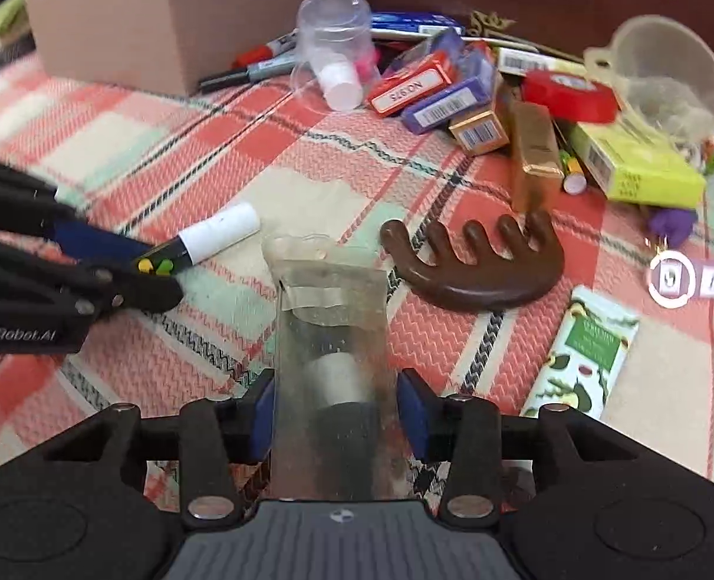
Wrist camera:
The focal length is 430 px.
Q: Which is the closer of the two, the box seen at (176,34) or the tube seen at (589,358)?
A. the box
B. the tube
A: B. the tube
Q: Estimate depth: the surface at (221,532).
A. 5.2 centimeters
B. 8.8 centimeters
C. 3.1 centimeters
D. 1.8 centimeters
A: A. 5.2 centimeters
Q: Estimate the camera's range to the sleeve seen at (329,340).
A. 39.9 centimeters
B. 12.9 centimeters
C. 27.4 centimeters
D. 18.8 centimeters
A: B. 12.9 centimeters
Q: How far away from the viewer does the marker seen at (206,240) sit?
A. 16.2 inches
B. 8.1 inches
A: B. 8.1 inches
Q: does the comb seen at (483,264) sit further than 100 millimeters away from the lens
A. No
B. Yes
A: B. Yes
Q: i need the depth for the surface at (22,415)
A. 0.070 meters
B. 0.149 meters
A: B. 0.149 meters
